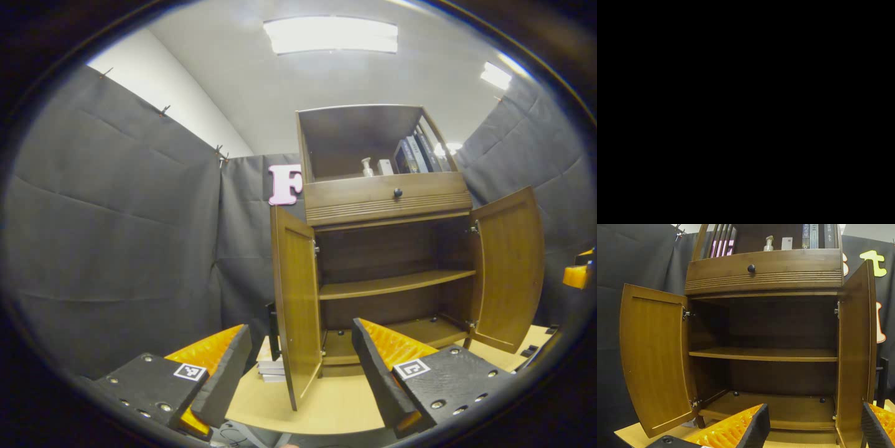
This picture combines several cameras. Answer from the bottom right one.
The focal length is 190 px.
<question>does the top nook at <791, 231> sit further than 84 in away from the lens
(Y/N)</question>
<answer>N.</answer>
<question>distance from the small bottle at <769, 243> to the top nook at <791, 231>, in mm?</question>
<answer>My estimate is 201 mm.</answer>
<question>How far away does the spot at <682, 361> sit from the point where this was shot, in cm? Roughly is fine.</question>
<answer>Roughly 69 cm.</answer>
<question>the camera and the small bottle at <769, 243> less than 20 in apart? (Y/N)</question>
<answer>N.</answer>
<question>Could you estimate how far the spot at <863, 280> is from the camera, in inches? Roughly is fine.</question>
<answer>I'd estimate 10 in.</answer>
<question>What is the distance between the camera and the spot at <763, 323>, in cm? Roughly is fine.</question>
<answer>Roughly 98 cm from the viewpoint.</answer>
